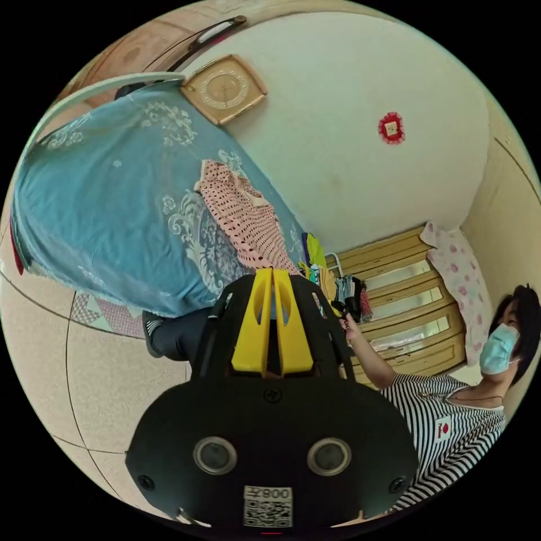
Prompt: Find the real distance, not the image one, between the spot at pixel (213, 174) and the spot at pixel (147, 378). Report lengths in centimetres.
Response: Somewhere around 85.7 cm.

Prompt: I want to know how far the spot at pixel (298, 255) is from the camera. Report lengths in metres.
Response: Roughly 1.115 m.

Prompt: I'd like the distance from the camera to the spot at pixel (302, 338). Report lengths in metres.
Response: 0.072 m or so.

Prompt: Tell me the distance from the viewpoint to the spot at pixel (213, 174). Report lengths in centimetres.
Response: Somewhere near 44.2 cm.

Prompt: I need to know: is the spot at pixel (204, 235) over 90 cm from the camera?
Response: No

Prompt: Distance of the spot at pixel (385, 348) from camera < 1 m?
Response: No

